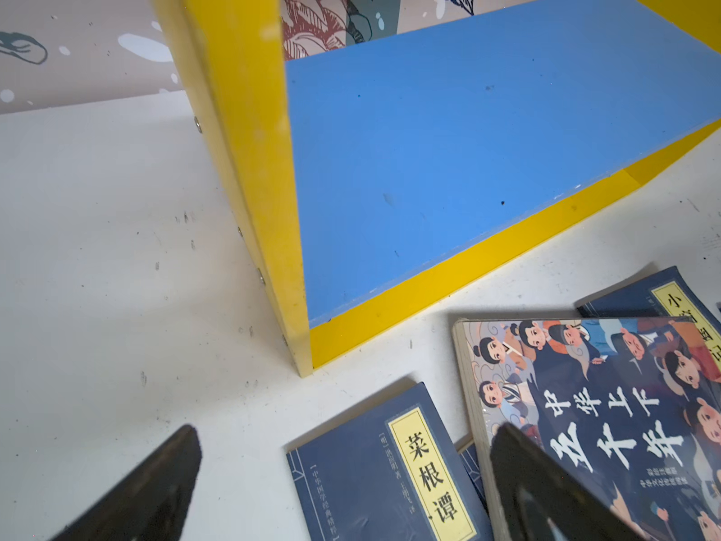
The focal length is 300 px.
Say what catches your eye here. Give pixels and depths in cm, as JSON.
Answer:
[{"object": "cartoon-cover book", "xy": [616, 422], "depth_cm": 26.9}]

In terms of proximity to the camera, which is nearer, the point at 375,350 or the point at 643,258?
the point at 375,350

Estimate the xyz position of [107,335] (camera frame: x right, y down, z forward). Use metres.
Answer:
(-0.241, 0.057, 0.278)

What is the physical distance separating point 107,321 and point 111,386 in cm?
6.0

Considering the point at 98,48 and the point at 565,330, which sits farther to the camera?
the point at 98,48

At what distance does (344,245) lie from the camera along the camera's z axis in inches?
7.26

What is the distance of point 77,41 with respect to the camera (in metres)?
0.35

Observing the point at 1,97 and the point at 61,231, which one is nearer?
the point at 61,231

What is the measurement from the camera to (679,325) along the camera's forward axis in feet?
1.03

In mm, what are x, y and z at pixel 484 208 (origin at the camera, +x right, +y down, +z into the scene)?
(83, -40, 210)

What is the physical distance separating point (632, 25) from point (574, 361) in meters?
0.34

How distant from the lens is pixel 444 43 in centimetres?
28.6

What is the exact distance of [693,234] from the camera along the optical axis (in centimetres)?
41.9

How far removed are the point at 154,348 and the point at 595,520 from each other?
32.3 centimetres

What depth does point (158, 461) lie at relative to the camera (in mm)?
75

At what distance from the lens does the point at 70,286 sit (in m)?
0.29

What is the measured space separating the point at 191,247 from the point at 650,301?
50.8 centimetres

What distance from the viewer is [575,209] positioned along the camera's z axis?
398mm
